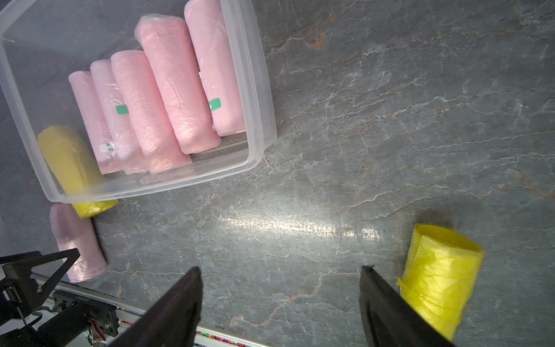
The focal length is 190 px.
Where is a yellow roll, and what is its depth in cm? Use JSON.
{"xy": [444, 260], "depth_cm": 17.0}
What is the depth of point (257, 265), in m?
0.29
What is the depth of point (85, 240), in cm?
35.8
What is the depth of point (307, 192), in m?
0.24
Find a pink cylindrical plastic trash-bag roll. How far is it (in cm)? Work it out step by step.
Location: (162, 36)
Edges: (159, 88), (198, 74)
Size in pixels = √((198 − 159)² + (88 − 74)²) = 41 px
Actual size ≈ 4.7 cm
Depth = focal length × actual size ÷ size in pixels = 190 × 4.7 ÷ 41 = 21.8 cm
